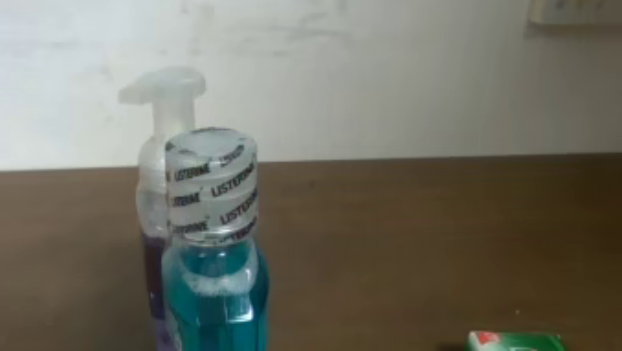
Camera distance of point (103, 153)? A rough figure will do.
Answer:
0.61 metres
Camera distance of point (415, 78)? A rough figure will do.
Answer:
0.64 metres
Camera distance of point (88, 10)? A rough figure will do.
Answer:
0.55 metres
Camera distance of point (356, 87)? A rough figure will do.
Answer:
0.63 metres
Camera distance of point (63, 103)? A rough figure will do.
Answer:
0.58 metres
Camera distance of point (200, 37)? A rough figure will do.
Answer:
0.58 metres
